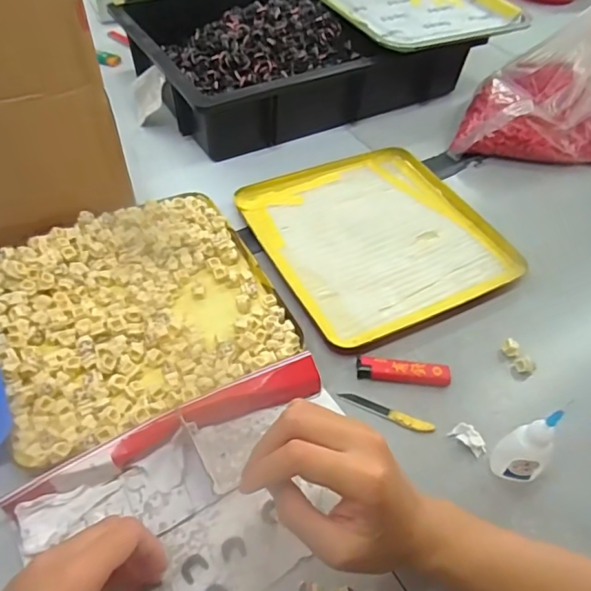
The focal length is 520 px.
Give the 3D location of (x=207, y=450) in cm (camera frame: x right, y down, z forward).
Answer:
(-6.6, 11.6, 38.9)

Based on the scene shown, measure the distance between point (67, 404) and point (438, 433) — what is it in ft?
0.96

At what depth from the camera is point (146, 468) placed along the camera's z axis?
0.37m

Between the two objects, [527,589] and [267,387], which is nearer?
[527,589]

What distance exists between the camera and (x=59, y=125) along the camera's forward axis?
0.48 meters

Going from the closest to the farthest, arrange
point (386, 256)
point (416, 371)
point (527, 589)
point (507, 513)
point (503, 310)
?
point (527, 589) < point (507, 513) < point (416, 371) < point (503, 310) < point (386, 256)

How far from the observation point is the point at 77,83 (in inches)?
18.49

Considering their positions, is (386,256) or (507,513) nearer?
(507,513)

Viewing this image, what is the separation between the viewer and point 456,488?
392 millimetres

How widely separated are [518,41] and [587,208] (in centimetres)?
65.8

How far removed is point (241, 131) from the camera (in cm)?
61.7

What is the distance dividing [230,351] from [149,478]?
118 millimetres

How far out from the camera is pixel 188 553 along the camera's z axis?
347 mm

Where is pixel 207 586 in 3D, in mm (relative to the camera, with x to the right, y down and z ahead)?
(-56, 186, 336)

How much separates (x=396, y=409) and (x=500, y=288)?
180 millimetres

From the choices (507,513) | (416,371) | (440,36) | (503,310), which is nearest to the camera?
(507,513)

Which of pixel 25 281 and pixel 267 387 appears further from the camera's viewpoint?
pixel 25 281

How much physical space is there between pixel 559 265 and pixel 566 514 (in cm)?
26.1

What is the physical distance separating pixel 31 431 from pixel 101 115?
0.972 feet

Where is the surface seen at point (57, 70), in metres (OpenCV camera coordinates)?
(-0.212, -0.201, 0.456)

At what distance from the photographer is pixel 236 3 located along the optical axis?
72.8 cm

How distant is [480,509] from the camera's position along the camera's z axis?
0.38m

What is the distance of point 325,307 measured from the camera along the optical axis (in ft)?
1.61
